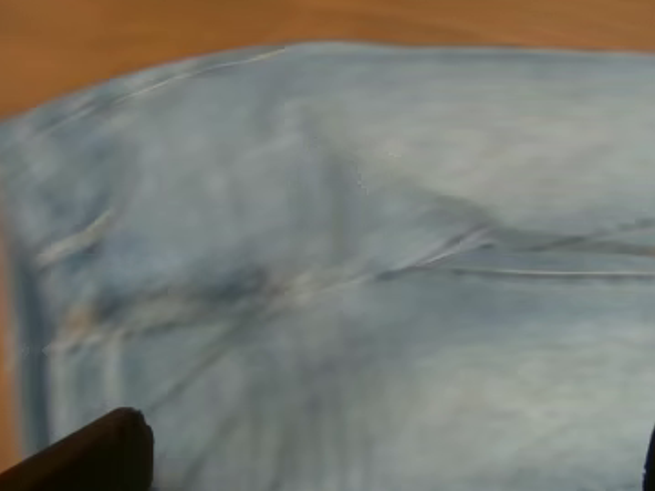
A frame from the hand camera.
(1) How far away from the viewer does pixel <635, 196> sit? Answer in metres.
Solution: 0.486
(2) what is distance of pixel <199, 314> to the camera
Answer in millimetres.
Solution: 493
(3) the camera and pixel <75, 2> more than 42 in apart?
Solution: No
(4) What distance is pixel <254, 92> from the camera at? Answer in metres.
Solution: 0.519
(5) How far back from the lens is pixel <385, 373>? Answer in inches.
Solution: 18.8
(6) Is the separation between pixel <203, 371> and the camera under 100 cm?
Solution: Yes
